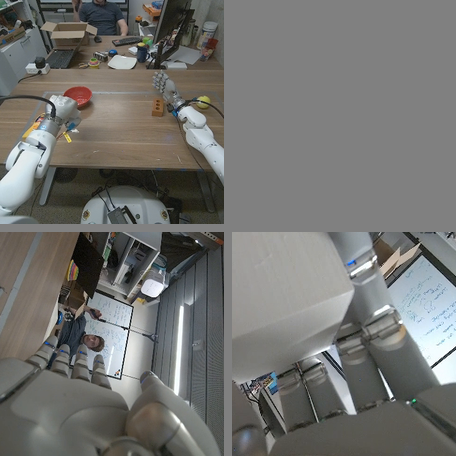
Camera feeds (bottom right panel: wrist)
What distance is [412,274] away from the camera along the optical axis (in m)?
2.23

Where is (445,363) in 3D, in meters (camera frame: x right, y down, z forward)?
(0.969, 0.199, 2.504)

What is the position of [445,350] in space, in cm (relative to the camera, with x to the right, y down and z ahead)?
(85.9, 6.8, 223.1)

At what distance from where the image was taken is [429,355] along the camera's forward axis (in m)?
2.23

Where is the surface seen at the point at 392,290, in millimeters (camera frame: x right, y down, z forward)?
(419, -457, 2236)

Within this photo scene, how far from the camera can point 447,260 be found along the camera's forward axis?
2323 millimetres

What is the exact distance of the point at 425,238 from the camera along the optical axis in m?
2.35

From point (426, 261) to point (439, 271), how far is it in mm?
134

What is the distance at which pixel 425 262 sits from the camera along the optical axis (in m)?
2.22

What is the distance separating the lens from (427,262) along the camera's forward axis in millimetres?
2223

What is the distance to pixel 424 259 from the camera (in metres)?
2.22

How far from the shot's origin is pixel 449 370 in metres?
2.50

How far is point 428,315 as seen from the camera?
87.85 inches
